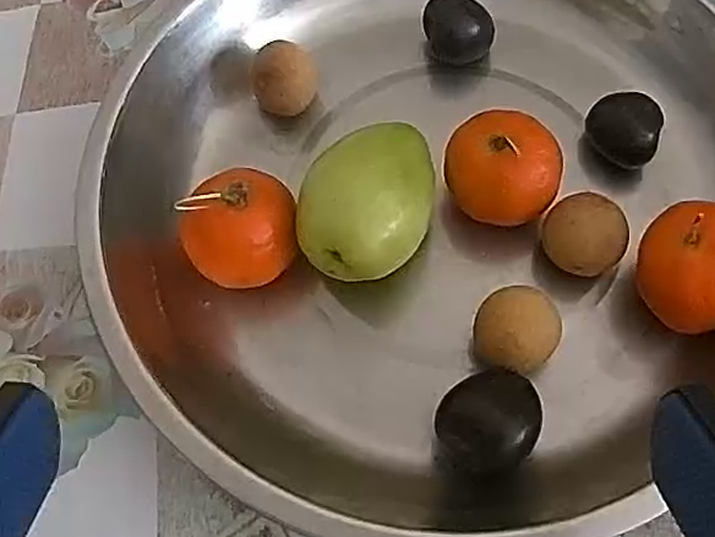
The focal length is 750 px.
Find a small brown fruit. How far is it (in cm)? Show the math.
Pixel: (587, 231)
Opposite edges: (554, 204), (615, 265)
Span in the image = sqrt((615 - 554)**2 + (265 - 204)**2) = 86 px
Physical span ~ 2.7 cm
Distance from the camera = focal length * physical span / span in the image = 750 * 2.7 / 86 = 23.5 cm
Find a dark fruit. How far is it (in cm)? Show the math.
Pixel: (491, 413)
Opposite edges: (448, 463), (529, 381)
Span in the image = sqrt((529 - 448)**2 + (463 - 381)**2) = 115 px
Physical span ~ 3.2 cm
Distance from the camera = focal length * physical span / span in the image = 750 * 3.2 / 115 = 20.9 cm
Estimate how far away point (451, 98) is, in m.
0.272
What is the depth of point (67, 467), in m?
0.210
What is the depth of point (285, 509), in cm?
17.1
